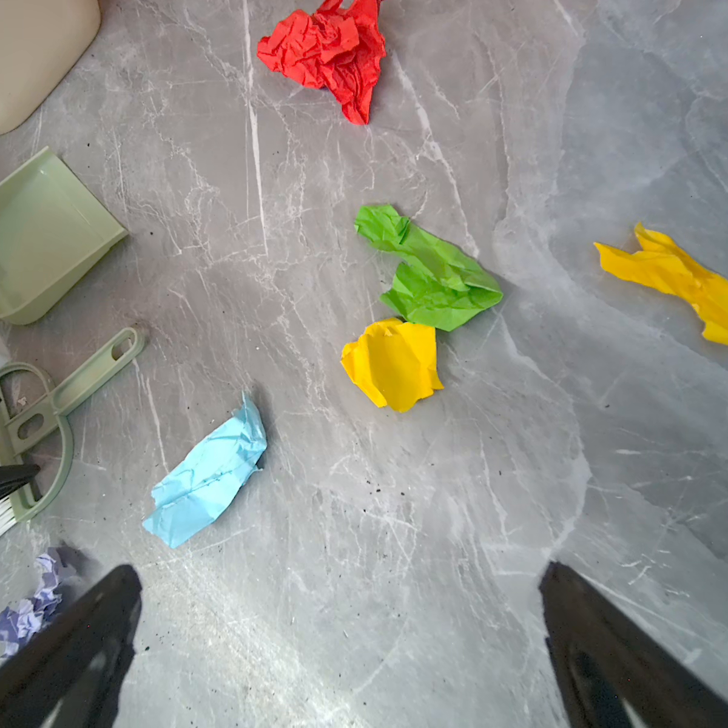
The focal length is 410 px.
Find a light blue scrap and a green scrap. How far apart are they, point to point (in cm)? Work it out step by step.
Light blue scrap: pixel (198, 489), depth ≈ 23.9 cm
Green scrap: pixel (444, 289), depth ≈ 24.7 cm
Offset across the image ≈ 18.3 cm
Depth offset = 24.7 - 23.9 = 0.8 cm
Straight-line distance = √(offset across the image² + depth offset²) = √(18.3² + 0.8²) = 18.3 cm
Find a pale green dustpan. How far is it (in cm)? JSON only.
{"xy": [32, 236], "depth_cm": 34.0}
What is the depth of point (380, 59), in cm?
29.7
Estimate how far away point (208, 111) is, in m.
0.341
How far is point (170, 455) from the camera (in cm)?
26.4
